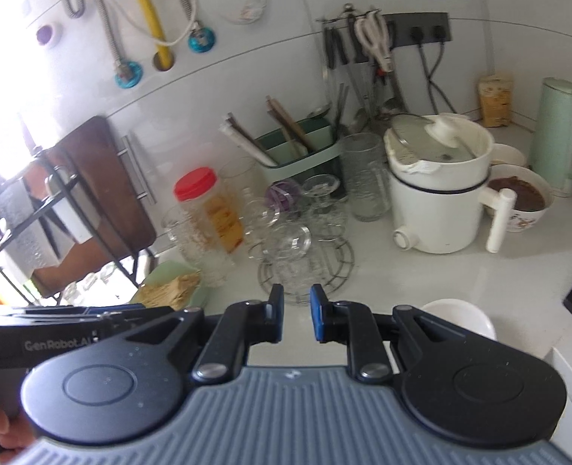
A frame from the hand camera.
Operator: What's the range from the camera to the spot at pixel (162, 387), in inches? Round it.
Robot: Looks like 2 in.
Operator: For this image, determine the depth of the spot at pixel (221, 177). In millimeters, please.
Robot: Its depth is about 519 mm.
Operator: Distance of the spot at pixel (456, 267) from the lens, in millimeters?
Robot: 385 mm.
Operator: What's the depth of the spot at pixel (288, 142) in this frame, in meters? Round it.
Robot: Roughly 0.53 m from the viewpoint.
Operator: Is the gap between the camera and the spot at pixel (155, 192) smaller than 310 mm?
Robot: no
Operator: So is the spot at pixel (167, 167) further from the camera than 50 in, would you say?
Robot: no
